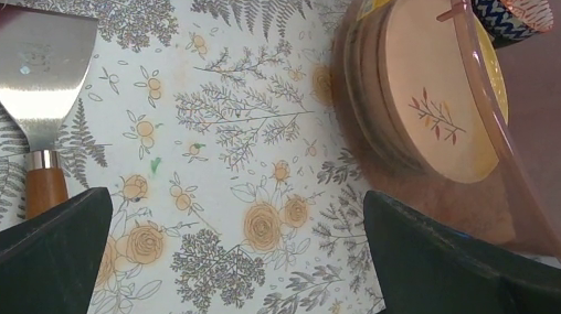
Question: Would cropping away the left half of this picture keep the spatula at (31, 55) in view?
Answer: No.

Question: Turn the image a quarter turn counterclockwise. Which of the spatula at (31, 55) or the wooden handle at (45, 187) would then be further left?
Answer: The spatula.

Question: Going from the bottom of the image toward the top, which do you get to later: the wooden handle at (45, 187) or the spatula at (31, 55)?
Answer: The spatula.

Question: Which half of the photo would you search to find the wooden handle at (45, 187), left or right?
Answer: Left.

